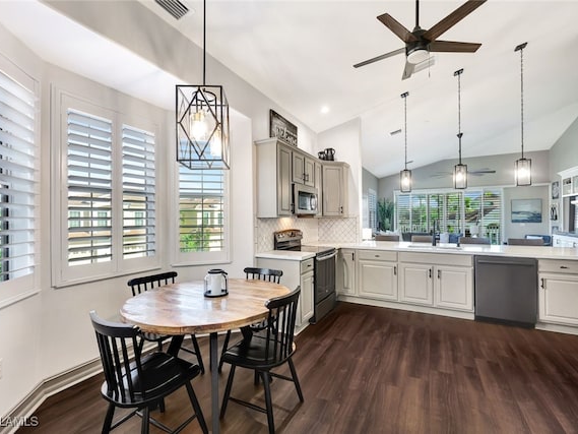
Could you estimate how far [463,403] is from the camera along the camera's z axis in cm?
208

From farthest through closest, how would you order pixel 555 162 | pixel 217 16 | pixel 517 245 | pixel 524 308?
1. pixel 555 162
2. pixel 517 245
3. pixel 524 308
4. pixel 217 16

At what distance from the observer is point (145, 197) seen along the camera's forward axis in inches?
117

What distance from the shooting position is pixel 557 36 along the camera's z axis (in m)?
3.45

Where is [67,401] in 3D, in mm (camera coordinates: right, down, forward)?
(-1632, 1364, 2156)

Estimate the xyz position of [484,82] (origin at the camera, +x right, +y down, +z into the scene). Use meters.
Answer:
(3.08, -2.12, 4.51)

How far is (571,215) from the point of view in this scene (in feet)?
22.8

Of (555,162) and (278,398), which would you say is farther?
(555,162)

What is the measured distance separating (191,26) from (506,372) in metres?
4.07

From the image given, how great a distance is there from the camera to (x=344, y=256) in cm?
441

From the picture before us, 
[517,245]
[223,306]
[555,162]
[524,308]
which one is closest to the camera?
[223,306]

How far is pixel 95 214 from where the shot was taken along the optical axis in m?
2.54

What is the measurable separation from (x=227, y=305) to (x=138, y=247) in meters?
1.47

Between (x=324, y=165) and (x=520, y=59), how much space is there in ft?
9.94

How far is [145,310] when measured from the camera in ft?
6.03

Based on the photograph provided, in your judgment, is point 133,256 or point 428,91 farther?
point 428,91

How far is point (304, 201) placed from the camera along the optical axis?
4134 mm

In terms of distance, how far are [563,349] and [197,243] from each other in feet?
13.1

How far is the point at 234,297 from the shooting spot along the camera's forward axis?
211 centimetres

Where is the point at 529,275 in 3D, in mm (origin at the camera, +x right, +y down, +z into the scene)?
(2823, 691, 3334)

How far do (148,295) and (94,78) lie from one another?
1.91 metres

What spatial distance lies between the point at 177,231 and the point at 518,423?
326 cm

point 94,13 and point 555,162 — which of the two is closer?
point 94,13
